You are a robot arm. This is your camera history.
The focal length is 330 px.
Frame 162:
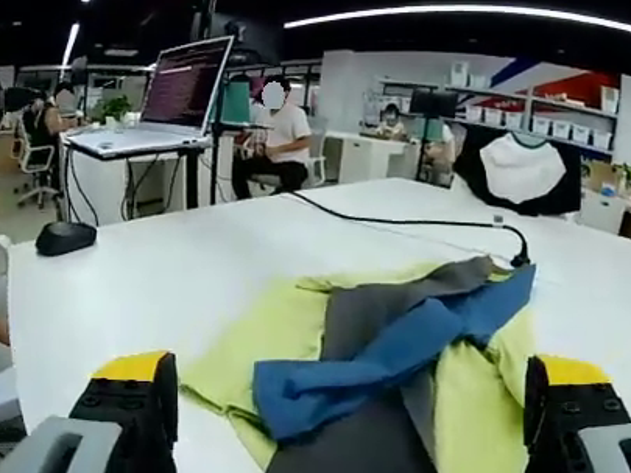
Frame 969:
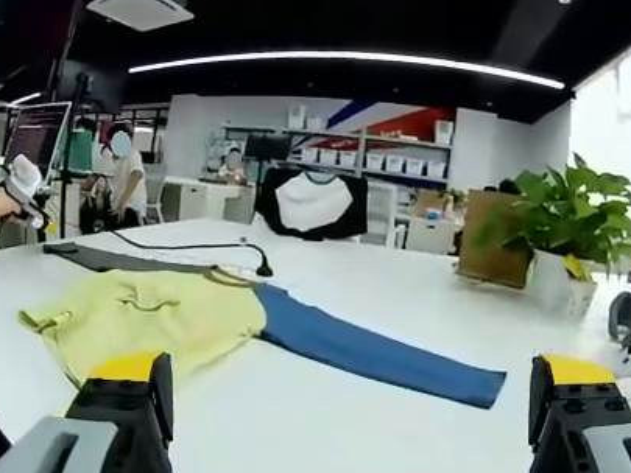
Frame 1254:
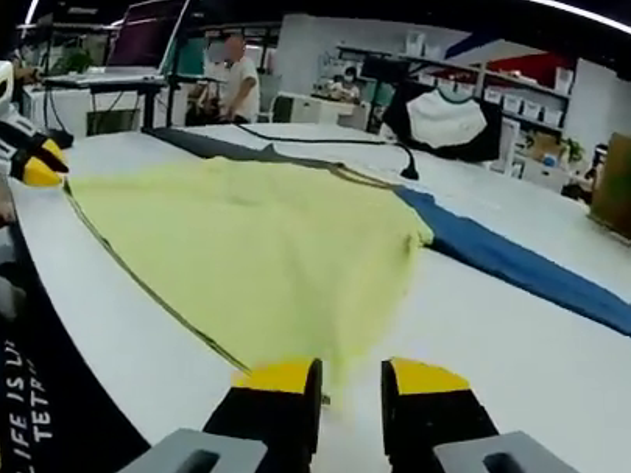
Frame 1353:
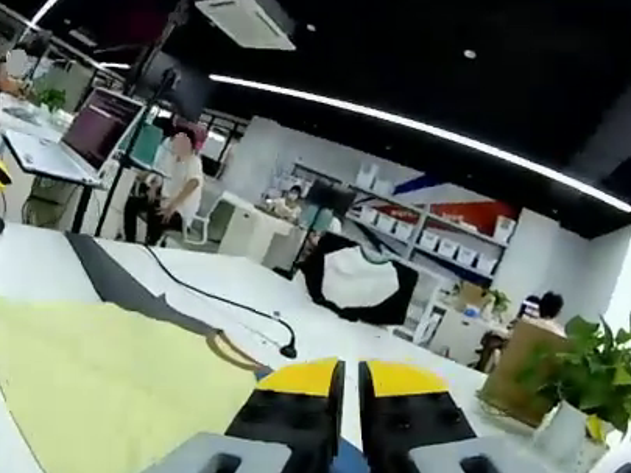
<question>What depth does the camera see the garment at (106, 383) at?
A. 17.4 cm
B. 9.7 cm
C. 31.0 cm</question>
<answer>C</answer>
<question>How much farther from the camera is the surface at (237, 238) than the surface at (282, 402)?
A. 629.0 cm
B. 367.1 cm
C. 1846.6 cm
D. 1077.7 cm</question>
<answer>B</answer>
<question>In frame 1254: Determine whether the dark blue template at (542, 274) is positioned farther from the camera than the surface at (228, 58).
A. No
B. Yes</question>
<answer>A</answer>
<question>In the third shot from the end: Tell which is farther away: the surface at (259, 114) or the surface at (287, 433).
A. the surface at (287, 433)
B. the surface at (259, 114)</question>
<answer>B</answer>
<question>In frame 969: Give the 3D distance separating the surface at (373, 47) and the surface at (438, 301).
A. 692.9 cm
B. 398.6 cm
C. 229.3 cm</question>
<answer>B</answer>
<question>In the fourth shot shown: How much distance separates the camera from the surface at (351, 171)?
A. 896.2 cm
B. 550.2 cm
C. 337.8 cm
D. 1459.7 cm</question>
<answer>B</answer>
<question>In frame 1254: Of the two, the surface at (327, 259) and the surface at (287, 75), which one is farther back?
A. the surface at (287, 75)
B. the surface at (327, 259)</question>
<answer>A</answer>
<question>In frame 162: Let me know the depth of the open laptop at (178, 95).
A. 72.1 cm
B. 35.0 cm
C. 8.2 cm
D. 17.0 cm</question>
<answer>A</answer>
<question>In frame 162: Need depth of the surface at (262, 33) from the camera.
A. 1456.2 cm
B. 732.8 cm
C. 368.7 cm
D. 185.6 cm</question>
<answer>D</answer>
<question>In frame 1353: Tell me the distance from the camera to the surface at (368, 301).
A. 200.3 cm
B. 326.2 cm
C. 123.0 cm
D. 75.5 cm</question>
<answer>C</answer>
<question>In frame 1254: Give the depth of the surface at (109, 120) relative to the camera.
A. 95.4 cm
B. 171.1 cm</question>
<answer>B</answer>
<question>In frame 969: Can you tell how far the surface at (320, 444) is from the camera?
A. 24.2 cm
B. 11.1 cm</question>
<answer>A</answer>
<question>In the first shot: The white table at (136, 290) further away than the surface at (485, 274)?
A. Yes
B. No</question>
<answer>B</answer>
